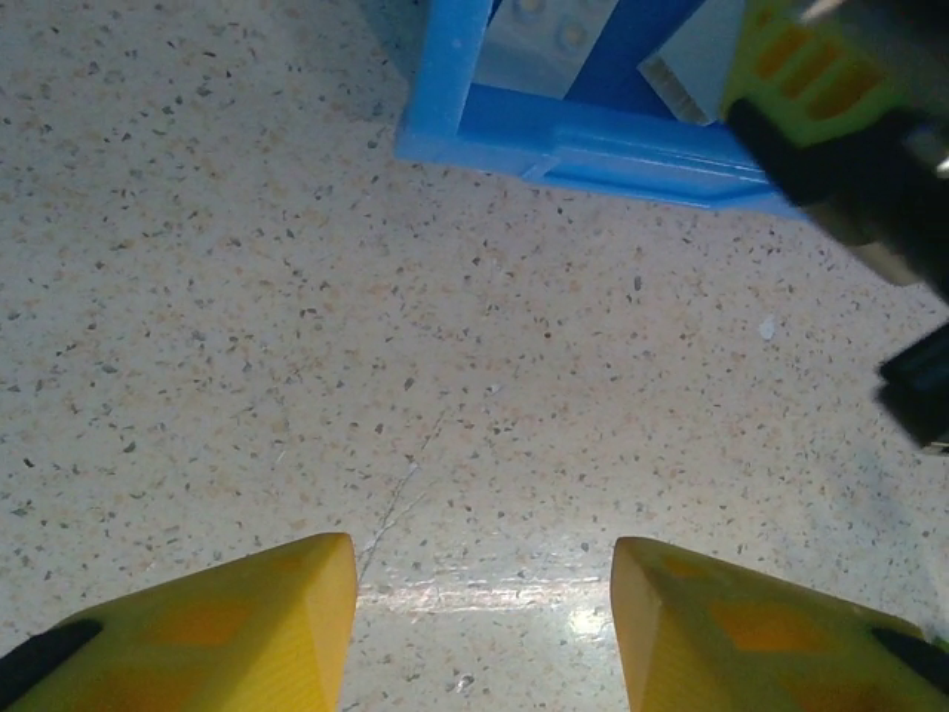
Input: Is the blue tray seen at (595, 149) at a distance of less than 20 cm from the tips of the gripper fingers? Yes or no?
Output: Yes
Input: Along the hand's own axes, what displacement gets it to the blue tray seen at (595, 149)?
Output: Right by 2.9 cm, up by 5.2 cm and forward by 9.5 cm
